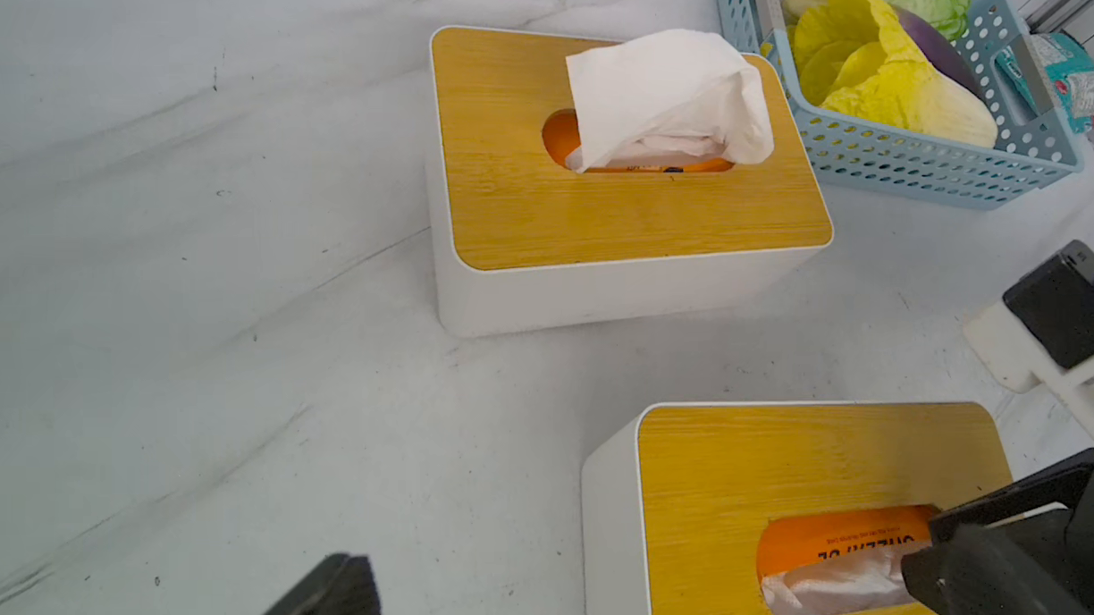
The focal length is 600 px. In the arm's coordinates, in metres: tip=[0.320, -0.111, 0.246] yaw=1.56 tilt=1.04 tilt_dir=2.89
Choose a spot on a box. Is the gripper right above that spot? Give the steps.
Box: at (559, 246)
Going straight down, the gripper lands at: (439, 595)
Gap right in the image: about 0.022 m
Gap up in the image: about 0.128 m
Image right, in the arm's axes = (cos(yaw), sin(yaw)) = (cos(1.56), sin(1.56)) = (0.011, 1.000)
Image up, in the arm's axes = (-sin(yaw), cos(yaw)) = (-1.000, 0.011)
Move = gap right * image right + gap up * image up = 0.022 * (0.011, 1.000) + 0.128 * (-1.000, 0.011) = (-0.128, 0.023) m
New position = tip + move = (0.320, -0.111) + (-0.128, 0.023) = (0.192, -0.088) m
Length of the move = sqrt((-0.128)^2 + 0.023^2) = 0.130 m
Lined up (within 0.02 m)? 0.130 >= 0.02, so no
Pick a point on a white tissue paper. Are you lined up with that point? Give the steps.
White tissue paper: at (666, 93)
Going straight down, the gripper lands at: (439, 595)
Gap right in the image: about 0.052 m
Gap up in the image: about 0.182 m
Image right, in the arm's axes = (cos(yaw), sin(yaw)) = (cos(1.56), sin(1.56)) = (0.011, 1.000)
Image up, in the arm's axes = (-sin(yaw), cos(yaw)) = (-1.000, 0.011)
Move = gap right * image right + gap up * image up = 0.052 * (0.011, 1.000) + 0.182 * (-1.000, 0.011) = (-0.181, 0.054) m
New position = tip + move = (0.320, -0.111) + (-0.181, 0.054) = (0.139, -0.057) m
Length of the move = sqrt((-0.181)^2 + 0.054^2) = 0.189 m
Lined up (within 0.02 m)? 0.189 >= 0.02, so no
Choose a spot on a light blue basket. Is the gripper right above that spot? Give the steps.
Light blue basket: at (862, 153)
Going straight down, the gripper lands at: (439, 595)
Gap right in the image: about 0.258 m
Gap up in the image: about 0.270 m
Image right, in the arm's axes = (cos(yaw), sin(yaw)) = (cos(1.56), sin(1.56)) = (0.011, 1.000)
Image up, in the arm's axes = (-sin(yaw), cos(yaw)) = (-1.000, 0.011)
Move = gap right * image right + gap up * image up = 0.258 * (0.011, 1.000) + 0.270 * (-1.000, 0.011) = (-0.267, 0.261) m
New position = tip + move = (0.320, -0.111) + (-0.267, 0.261) = (0.053, 0.150) m
Length of the move = sqrt((-0.267)^2 + 0.261^2) = 0.373 m
Lined up (within 0.02 m)? 0.373 >= 0.02, so no
